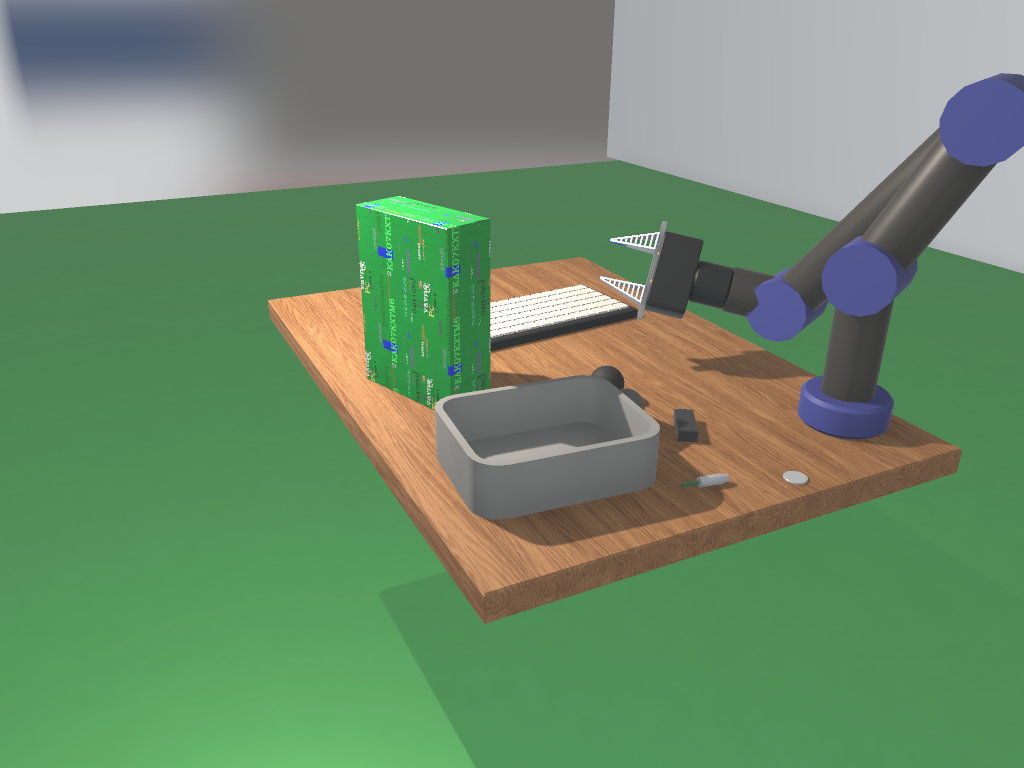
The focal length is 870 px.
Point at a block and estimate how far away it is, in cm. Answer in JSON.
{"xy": [685, 425], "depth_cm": 90.4}
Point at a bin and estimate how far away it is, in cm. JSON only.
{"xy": [541, 431], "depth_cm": 91.2}
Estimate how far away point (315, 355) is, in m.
1.099
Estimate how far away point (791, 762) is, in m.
1.378
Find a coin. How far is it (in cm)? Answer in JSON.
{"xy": [795, 477], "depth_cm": 83.3}
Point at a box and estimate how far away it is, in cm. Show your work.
Location: (425, 298)
Edge pixels: (423, 202), (423, 404)
Span in the image = 404 − 202 = 202 px
Actual span ≈ 22.0 cm
Distance from the camera = focal length × actual span / span in the image = 870 × 22.0 / 202 = 94.8 cm
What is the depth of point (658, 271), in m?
1.028
